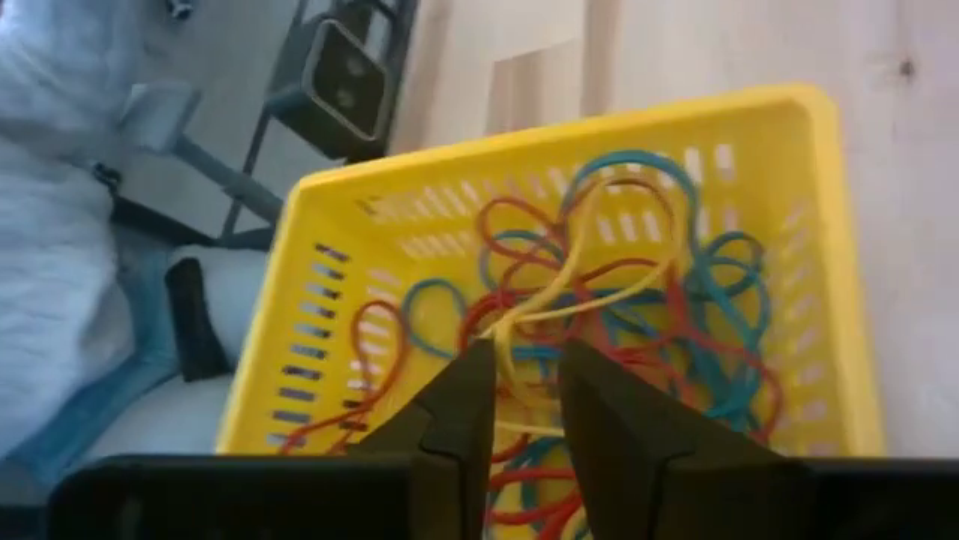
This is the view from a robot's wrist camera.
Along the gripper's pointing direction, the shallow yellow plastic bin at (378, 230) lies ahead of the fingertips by 3.0 inches.
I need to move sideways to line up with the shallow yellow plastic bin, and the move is 1.9 inches to the left.
